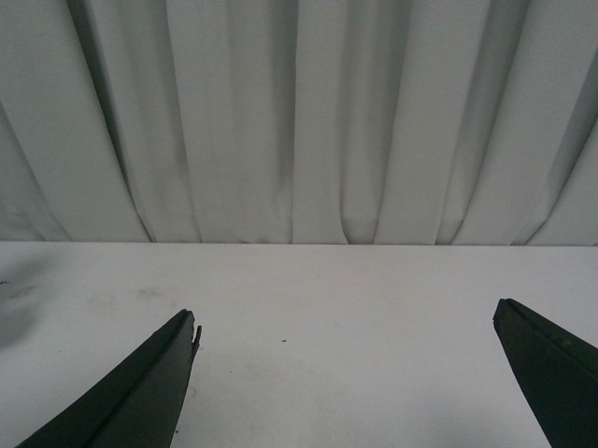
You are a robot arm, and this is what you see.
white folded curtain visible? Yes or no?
yes
